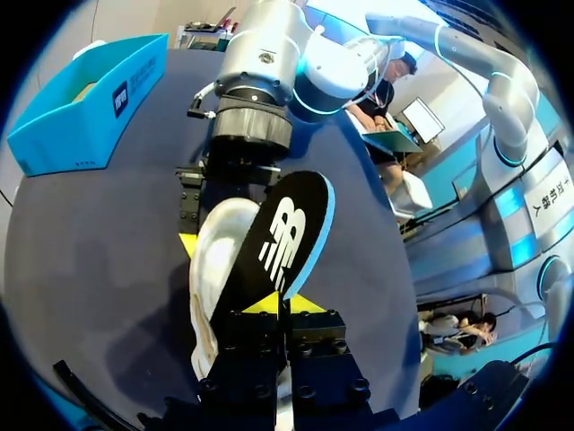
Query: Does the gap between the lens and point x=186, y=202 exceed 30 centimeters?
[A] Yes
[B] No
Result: B
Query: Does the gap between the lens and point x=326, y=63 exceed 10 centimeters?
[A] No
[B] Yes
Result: B
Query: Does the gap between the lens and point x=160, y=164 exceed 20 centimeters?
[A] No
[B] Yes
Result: B
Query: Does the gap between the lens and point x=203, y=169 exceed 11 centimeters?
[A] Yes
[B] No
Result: A
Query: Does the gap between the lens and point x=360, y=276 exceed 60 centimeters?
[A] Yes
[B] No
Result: B
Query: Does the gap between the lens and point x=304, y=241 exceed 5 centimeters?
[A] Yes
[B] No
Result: A
